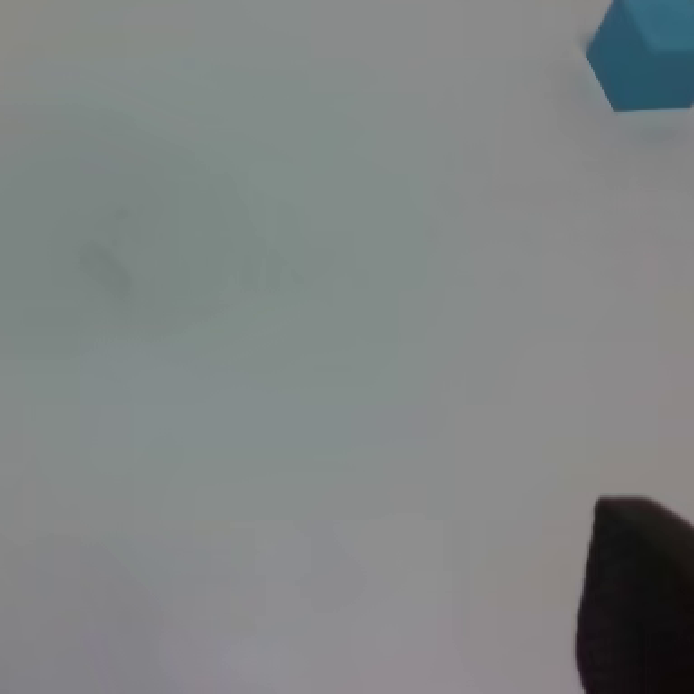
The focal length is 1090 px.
Question: Give the lateral move that would center the gripper on the blue block at (658, 47). (in inches) Use signs: + is right.
Answer: 7.5

Question: Project the fingertip-to-blue block at (658, 47) vector onto the approach axis: how long is it in inches?
Answer: 14.4

